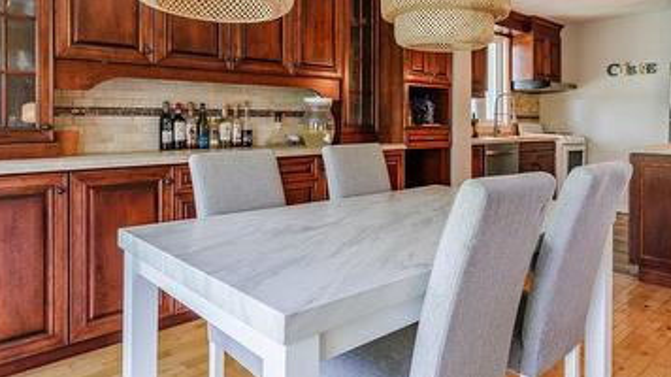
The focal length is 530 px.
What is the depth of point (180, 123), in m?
3.22
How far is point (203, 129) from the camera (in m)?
3.31
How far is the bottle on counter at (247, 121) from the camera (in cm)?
361.4
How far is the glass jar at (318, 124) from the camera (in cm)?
385.4
